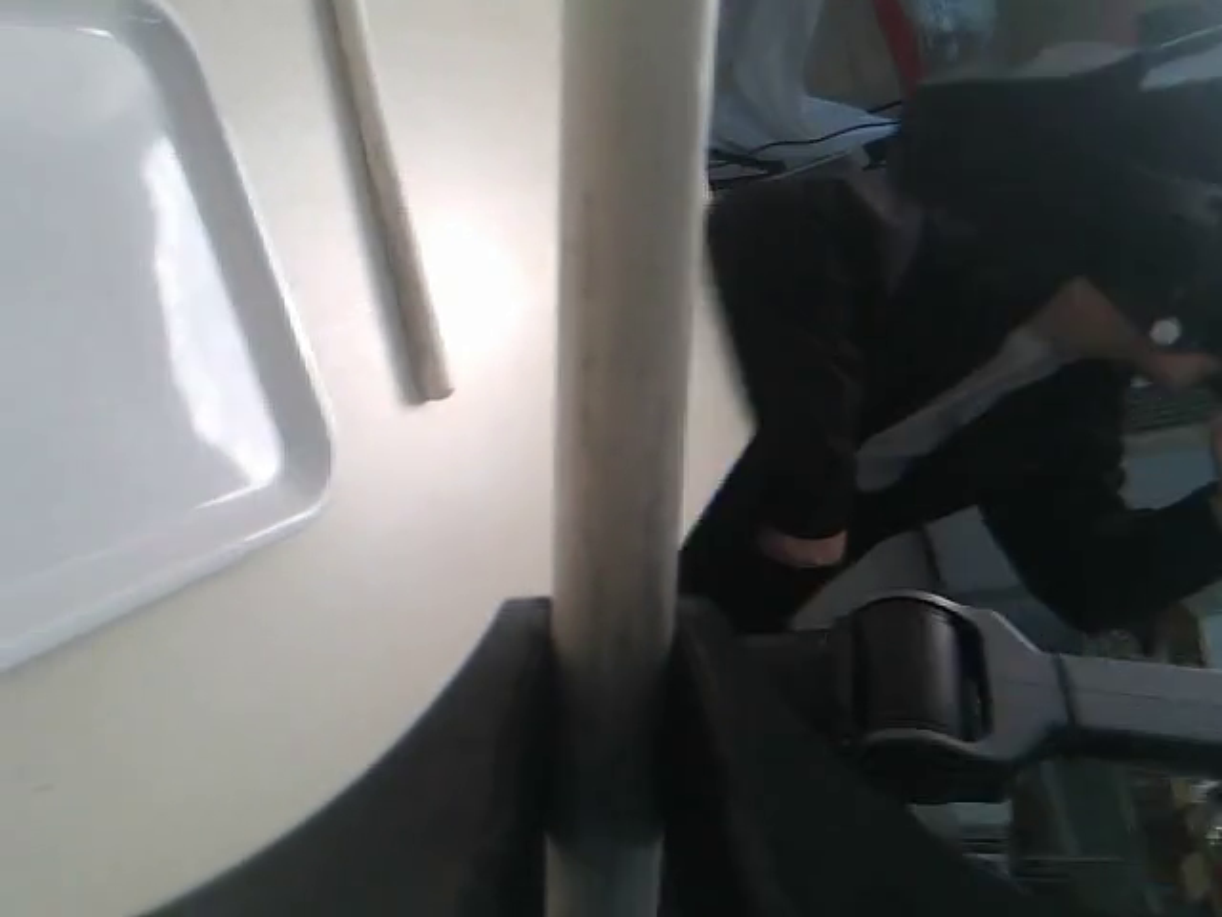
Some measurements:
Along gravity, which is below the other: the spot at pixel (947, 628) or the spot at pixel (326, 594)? spot at pixel (326, 594)
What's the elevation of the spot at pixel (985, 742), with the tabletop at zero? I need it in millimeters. 184
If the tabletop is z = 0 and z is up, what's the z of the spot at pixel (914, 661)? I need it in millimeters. 157
